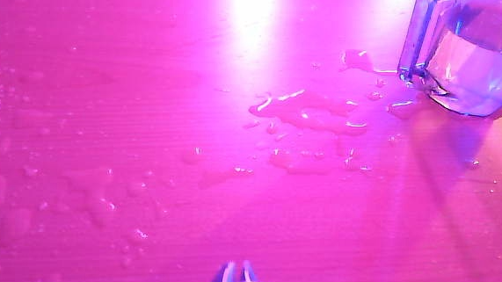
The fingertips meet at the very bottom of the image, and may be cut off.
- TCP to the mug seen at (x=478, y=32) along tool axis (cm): 19.2
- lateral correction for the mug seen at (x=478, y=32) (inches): right by 5.5
